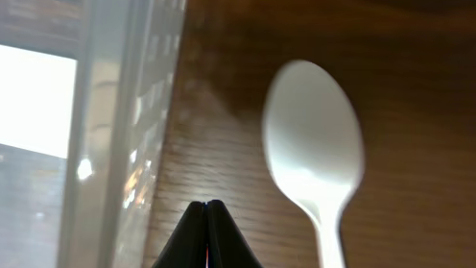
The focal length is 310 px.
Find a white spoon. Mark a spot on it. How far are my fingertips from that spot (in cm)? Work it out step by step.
Where the fingertips would meet: at (200, 225), depth: about 9.5 cm
White spoon: at (314, 152), depth: about 13.0 cm
Forward = object depth - fingertip depth = 13.0 - 9.5 = 3.5 cm
Right of the fingertips: about 4.7 cm
Down from the fingertips: about -1.8 cm
Straight-line distance = sqrt(forward^2 + right^2 + down^2) = sqrt(3.5^2 + 4.7^2 + (-1.8)^2) = 6.1 cm
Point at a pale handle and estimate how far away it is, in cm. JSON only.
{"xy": [331, 248], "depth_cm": 14.0}
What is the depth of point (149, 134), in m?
0.136
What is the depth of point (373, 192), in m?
0.132
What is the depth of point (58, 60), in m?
0.133
